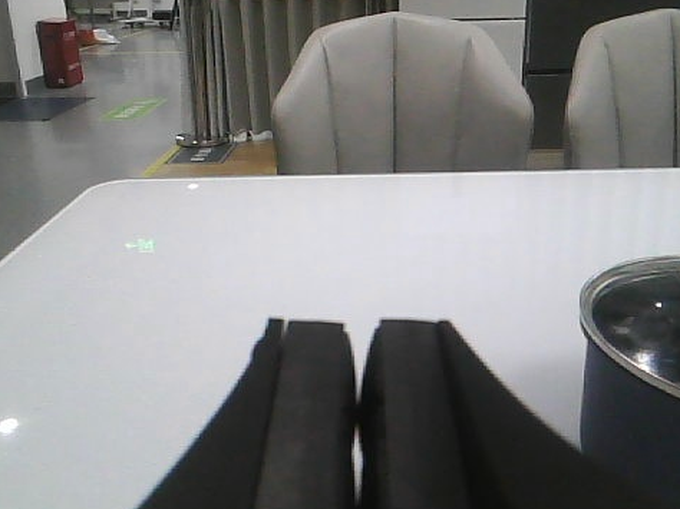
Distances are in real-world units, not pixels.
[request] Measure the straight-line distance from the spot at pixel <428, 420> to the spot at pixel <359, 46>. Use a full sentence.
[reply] A straight line from the spot at pixel <428, 420> to the spot at pixel <359, 46> would be 132.3 cm long.
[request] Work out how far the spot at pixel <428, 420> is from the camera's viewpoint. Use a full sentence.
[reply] Measured from the camera, the spot at pixel <428, 420> is 9.0 cm away.
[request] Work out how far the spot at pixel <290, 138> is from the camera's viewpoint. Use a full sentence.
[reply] The distance from the camera to the spot at pixel <290, 138> is 127.3 cm.
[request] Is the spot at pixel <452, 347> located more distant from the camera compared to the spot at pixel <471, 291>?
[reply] nope
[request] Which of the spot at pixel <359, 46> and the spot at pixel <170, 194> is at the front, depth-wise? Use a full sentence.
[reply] The spot at pixel <359, 46> and the spot at pixel <170, 194> differ in depth, and the closer of them is the spot at pixel <170, 194>.
